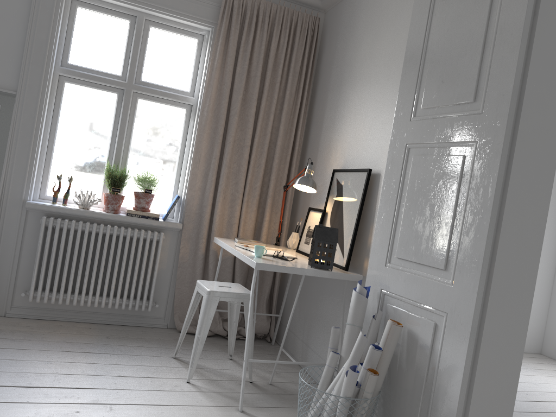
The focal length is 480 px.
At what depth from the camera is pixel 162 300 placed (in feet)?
12.3

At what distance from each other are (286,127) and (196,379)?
202 cm

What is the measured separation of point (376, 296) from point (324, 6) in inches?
102

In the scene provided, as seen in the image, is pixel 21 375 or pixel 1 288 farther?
pixel 1 288

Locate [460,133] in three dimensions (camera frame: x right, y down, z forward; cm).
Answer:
(78, -31, 206)

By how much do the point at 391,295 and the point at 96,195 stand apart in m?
2.40

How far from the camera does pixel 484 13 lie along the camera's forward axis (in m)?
2.04

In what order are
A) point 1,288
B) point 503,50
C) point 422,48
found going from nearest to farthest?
point 503,50 < point 422,48 < point 1,288

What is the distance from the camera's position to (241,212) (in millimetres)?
3745

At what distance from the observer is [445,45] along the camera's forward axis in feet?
7.25

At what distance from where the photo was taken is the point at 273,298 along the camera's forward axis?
3.80 metres

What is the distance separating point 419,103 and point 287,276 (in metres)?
2.00

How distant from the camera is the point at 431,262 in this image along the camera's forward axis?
82.6 inches

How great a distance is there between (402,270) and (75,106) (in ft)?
8.76

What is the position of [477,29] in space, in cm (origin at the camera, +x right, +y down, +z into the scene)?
(85, -76, 206)

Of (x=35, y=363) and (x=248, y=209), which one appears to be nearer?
(x=35, y=363)

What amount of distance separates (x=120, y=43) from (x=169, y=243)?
156 centimetres

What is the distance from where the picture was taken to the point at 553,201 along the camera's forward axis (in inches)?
196

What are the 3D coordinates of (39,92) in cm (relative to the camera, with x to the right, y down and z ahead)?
(-166, -79, 334)

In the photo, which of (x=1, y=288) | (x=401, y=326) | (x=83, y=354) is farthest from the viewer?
(x=1, y=288)

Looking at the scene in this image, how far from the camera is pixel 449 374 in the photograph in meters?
1.93

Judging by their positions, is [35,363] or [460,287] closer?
[460,287]

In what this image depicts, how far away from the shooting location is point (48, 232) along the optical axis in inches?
131
